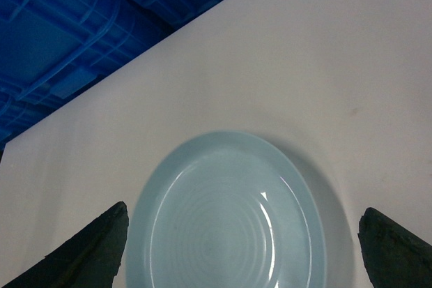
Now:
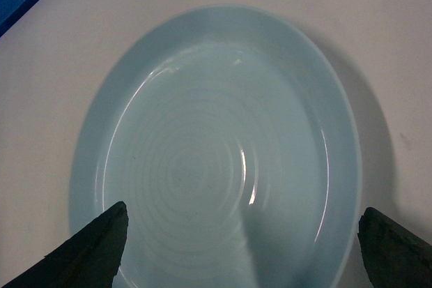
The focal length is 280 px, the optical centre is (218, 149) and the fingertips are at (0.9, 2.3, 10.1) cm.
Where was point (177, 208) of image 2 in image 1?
[208, 271]
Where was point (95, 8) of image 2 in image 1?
[145, 100]
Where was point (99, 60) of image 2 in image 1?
[147, 142]
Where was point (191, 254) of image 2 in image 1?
out of view
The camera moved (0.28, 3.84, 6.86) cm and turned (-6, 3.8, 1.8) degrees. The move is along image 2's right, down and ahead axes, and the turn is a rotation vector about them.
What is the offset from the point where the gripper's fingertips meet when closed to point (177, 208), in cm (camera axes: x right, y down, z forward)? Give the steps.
In image 1: (208, 271)
Lens distortion: small
With the camera's turn undone = (208, 271) rotated by (6, -3.8, -1.8) degrees = (193, 238)
Parallax in y = 238 - 208 = 30 px
Pixels from centre = 238 - 149 = 89 px
Depth = (focal length * move down - pixels from centre * move ahead) / parallax = (280 * 3.84 - 89 * 6.86) / 30 = (1075.2 - 610.54) / 30 = 464.66 / 30 = 15.5 cm
Right of the camera = (x - centre x) * depth / focal length = (177 - 218) * 15.5 / 280 = -2.3 cm
Down from the camera = (y - centre y) * depth / focal length = (208 - 149) * 15.5 / 280 = 3.3 cm
Offset = (right, down, depth) - fingertips = (-2.3, 3.3, 15.5) - (0.9, 2.3, 10.1) = (-3.2, 1.0, 5.4) cm
Between the fingers? no
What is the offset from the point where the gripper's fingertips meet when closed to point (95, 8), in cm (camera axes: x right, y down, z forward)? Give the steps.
In image 1: (145, 100)
Lens distortion: small
With the camera's turn undone = (145, 100) rotated by (6, -3.8, -1.8) degrees = (121, 71)
Parallax in y = 71 - 8 = 63 px
Pixels from centre = 71 - 149 = -78 px
Depth = (focal length * move down - pixels from centre * move ahead) / parallax = (280 * 3.84 - (-78) * 6.86) / 63 = (1075.2 - (-535.08)) / 63 = 1610.28 / 63 = 25.6 cm
Right of the camera ≈ -11.3 cm
Down from the camera ≈ -13.0 cm
Offset = (right, down, depth) - fingertips = (-11.3, -13.0, 25.6) - (0.9, 2.3, 10.1) = (-12.2, -15.3, 15.5) cm
Between the fingers? no
